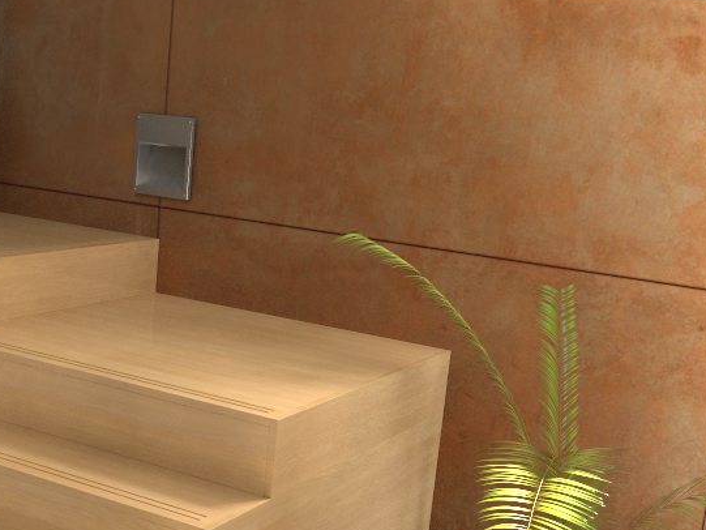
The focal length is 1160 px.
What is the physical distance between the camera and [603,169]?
3143mm

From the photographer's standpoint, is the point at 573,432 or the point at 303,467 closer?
the point at 303,467

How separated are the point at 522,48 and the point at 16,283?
5.02ft

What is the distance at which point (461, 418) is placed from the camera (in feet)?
11.1

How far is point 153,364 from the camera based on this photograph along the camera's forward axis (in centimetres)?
284

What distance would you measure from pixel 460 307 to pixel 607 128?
63 centimetres

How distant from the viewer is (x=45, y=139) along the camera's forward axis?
397 cm

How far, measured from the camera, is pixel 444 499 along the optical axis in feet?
11.2

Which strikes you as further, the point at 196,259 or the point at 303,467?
the point at 196,259

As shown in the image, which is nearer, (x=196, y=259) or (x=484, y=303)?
(x=484, y=303)

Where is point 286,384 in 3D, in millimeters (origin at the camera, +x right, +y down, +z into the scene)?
(-161, 289, 2791)

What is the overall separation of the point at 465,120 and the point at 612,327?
2.28 feet

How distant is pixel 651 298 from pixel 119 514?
60.0 inches

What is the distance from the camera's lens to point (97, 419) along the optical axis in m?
2.70

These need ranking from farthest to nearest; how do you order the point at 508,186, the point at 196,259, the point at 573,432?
the point at 196,259, the point at 508,186, the point at 573,432

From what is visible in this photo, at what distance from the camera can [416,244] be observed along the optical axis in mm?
3391

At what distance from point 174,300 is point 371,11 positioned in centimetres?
109

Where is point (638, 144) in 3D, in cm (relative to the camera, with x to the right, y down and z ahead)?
(73, -31, 310)

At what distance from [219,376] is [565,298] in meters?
0.95

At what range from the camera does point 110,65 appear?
3820 millimetres

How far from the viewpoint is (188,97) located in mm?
3695

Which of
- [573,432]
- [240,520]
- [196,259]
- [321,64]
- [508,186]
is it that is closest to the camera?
[240,520]

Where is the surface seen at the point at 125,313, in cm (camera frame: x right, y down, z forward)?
(-68, 15, 342)
